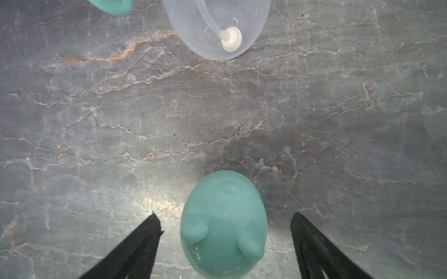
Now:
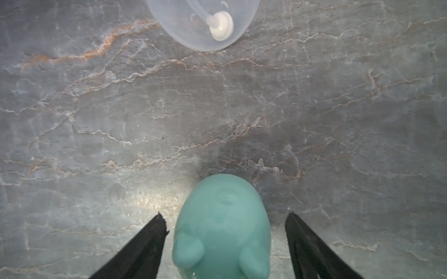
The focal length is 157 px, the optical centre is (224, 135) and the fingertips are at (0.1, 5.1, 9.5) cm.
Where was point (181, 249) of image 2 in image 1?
[188, 228]
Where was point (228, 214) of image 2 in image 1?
[230, 204]
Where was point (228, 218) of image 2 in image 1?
[230, 208]
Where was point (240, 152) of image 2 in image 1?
[242, 152]
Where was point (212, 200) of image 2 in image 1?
[216, 189]
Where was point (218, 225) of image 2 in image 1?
[221, 212]
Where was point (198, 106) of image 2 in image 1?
[207, 108]
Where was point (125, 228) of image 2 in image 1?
[136, 214]
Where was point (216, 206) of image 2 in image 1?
[219, 195]
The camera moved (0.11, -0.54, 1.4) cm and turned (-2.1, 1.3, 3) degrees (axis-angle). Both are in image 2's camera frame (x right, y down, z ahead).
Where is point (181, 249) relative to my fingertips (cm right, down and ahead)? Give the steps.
Match in image 1: (188, 228)
Lens distortion: small
Corrected for the turn = (188, 228) rotated by (2.1, -1.3, -3) degrees = (190, 223)
Parallax in y = 223 - 249 = -26 px
Pixels from centre = 223 - 135 = 88 px
Depth = (focal length * move down - pixels from centre * move ahead) / parallax = (157 * (-0.54) - 88 * 1.4) / (-26) = (-84.78 - 123.2) / (-26) = -207.98 / (-26) = 8.0 cm
Right of the camera ~ -2.2 cm
Down from the camera ~ 5.5 cm
Offset = (right, down, depth) - fingertips = (-2.2, 5.5, 8.0) - (0.1, 5.1, 9.5) = (-2.3, 0.4, -1.5) cm
Between the fingers? maybe
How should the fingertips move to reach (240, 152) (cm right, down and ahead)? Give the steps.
Match in image 1: (242, 152)
Lens distortion: small
Corrected for the turn = (242, 152) rotated by (2.1, -1.3, -3) degrees = (239, 145)
Parallax in y = 145 - 152 = -7 px, too small to triangulate
Depth ~ 13.0 cm
Right of the camera = (x - centre x) * depth / focal length = (240 - 224) * 13.0 / 157 = 1.3 cm
Down from the camera = (y - centre y) * depth / focal length = (152 - 135) * 13.0 / 157 = 1.4 cm
Offset = (right, down, depth) - fingertips = (1.3, 1.4, 13.0) - (0.1, 5.1, 9.5) = (1.2, -3.7, 3.5) cm
Between the fingers? no
